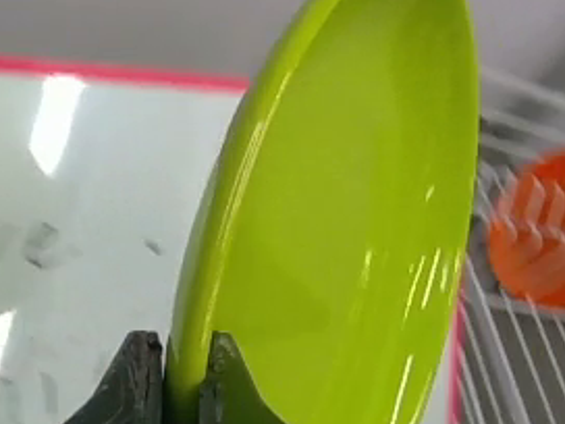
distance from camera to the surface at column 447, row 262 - 22.9 centimetres
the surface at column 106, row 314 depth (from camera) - 35.6 centimetres
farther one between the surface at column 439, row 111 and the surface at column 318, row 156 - The surface at column 439, row 111
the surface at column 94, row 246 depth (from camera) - 35.2 centimetres
